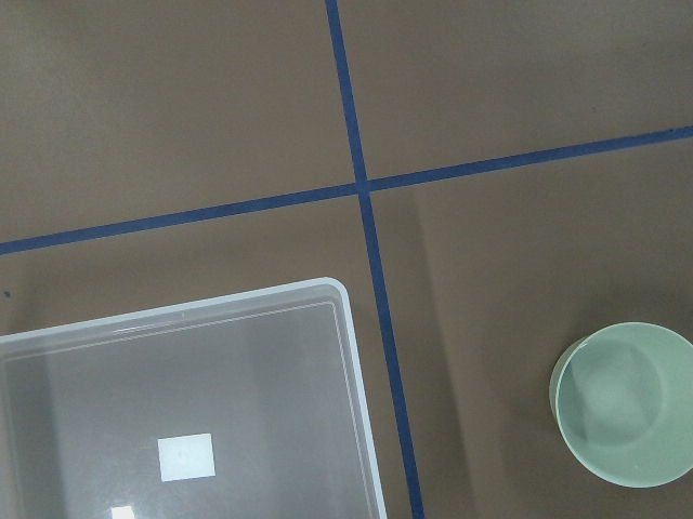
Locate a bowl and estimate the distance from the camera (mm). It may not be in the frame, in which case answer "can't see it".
column 627, row 402, 408 mm

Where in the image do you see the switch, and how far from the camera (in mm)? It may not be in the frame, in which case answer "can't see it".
can't see it

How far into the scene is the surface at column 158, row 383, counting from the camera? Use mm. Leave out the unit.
419

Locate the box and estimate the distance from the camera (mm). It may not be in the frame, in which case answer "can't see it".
column 185, row 411, 417 mm

